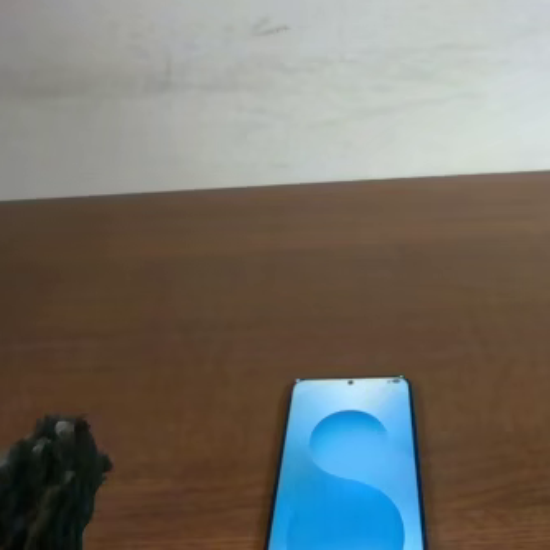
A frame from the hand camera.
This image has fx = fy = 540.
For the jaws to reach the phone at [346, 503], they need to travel 0.3 cm left, 16.0 cm down and 11.7 cm forward.
